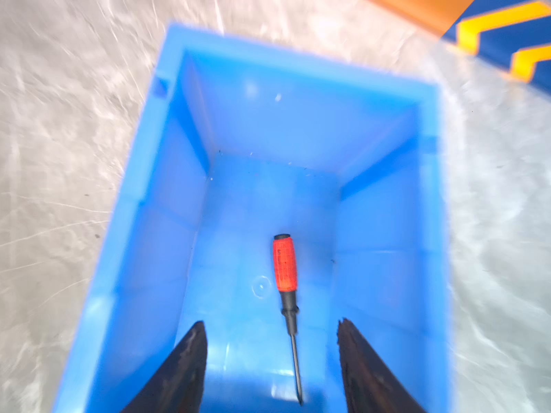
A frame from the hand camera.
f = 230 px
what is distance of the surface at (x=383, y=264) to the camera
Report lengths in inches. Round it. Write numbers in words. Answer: Six inches
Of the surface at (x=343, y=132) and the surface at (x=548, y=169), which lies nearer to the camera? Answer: The surface at (x=343, y=132)
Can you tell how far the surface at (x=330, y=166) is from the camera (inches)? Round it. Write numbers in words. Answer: Nine inches
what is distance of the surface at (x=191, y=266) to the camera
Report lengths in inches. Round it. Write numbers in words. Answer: Eight inches
